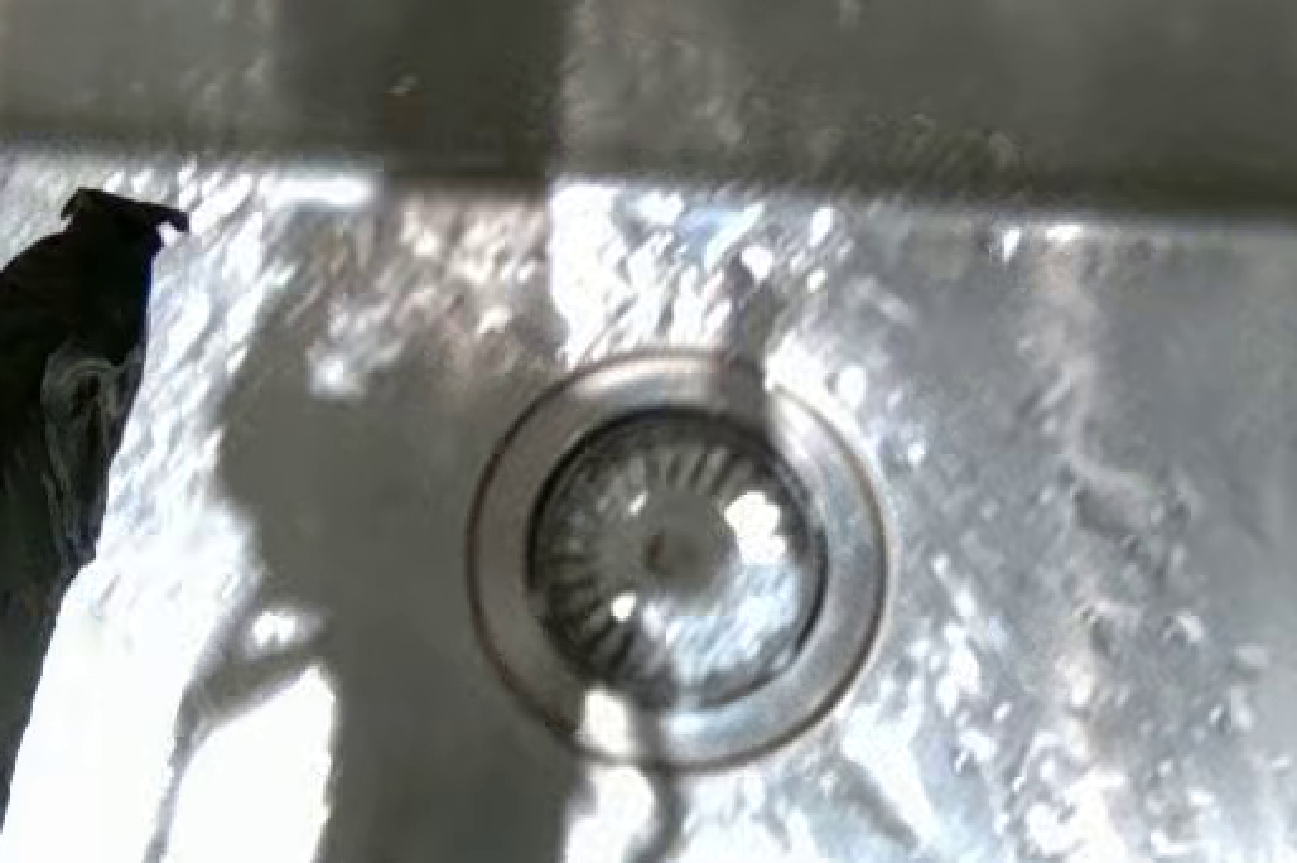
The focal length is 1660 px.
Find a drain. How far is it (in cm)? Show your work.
Location: (680, 553)
Edges: (473, 561), (884, 561)
Apparent size = 884 - 473 = 411 px
Real size ≈ 11.3 cm
Depth = focal length * real size / apparent size = 1660 * 11.3 / 411 = 45.6 cm
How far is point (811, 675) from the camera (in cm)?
45.0
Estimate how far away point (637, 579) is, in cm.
45.3
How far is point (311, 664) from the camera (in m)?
0.442
